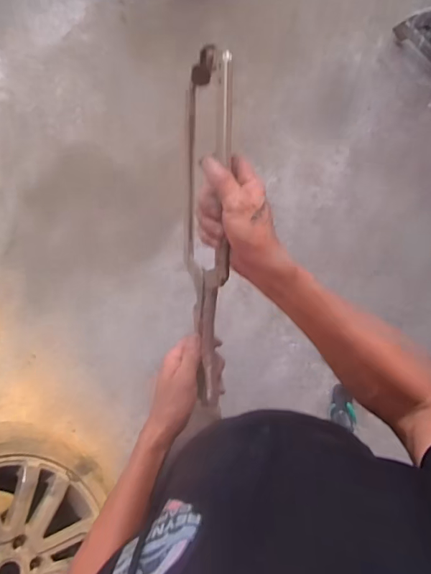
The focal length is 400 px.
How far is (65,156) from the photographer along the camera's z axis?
1.62 m

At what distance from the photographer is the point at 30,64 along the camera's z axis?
1.67 m

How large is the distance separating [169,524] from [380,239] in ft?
4.57

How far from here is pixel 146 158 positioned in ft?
5.34

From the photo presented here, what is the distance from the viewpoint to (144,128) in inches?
65.14

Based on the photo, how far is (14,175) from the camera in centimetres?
162.0

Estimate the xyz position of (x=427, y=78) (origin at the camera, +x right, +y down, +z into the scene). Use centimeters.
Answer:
(87.1, -85.9, 166.5)

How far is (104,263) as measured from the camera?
1568mm

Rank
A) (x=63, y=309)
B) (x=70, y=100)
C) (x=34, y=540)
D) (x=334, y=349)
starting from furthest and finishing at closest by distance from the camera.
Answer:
(x=70, y=100) → (x=63, y=309) → (x=34, y=540) → (x=334, y=349)

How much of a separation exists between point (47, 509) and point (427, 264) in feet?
4.83

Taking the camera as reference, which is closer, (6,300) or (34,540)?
(34,540)

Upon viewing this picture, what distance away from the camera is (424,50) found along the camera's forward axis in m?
1.64

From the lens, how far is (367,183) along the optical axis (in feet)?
5.23

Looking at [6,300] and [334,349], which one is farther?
[6,300]

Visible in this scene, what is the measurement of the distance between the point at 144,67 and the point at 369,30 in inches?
38.12

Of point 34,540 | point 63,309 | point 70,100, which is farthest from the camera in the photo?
point 70,100

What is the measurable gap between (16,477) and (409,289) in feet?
4.60

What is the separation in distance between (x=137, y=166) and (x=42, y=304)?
2.132ft

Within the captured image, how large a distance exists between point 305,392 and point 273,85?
4.138ft

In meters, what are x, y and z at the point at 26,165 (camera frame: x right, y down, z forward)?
(-0.762, -0.490, 1.628)

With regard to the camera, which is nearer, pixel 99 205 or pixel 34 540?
pixel 34 540

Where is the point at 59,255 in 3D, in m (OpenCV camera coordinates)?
(-0.596, -0.123, 1.551)

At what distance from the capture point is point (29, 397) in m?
1.43
